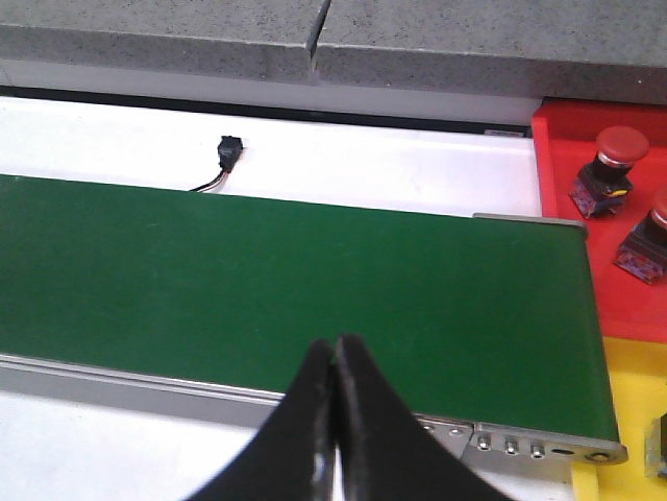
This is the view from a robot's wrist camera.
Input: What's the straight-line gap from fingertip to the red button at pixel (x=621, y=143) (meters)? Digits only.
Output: 0.373
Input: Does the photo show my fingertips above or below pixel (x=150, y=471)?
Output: above
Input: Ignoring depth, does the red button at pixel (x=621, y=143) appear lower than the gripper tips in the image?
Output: no
